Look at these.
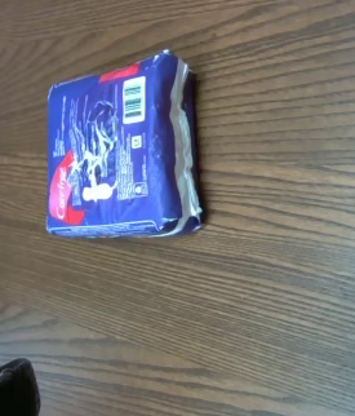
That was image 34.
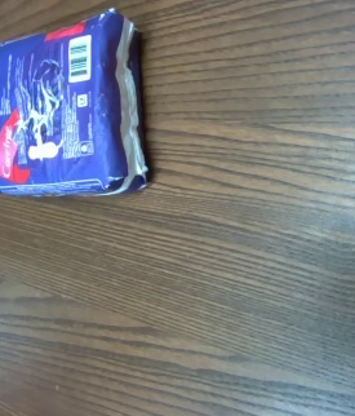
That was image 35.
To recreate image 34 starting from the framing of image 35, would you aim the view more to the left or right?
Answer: Left
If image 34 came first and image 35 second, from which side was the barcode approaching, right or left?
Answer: Right
